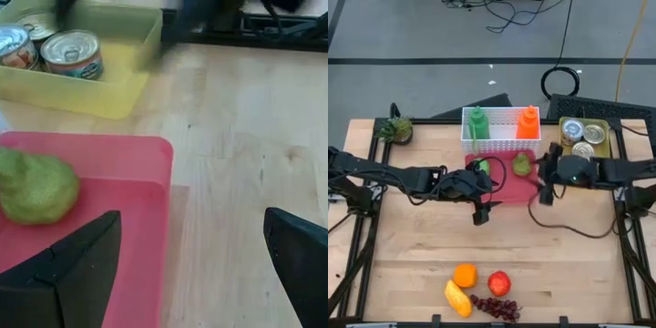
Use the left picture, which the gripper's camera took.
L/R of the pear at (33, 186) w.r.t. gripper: Left
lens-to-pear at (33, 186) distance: 26.8 centimetres
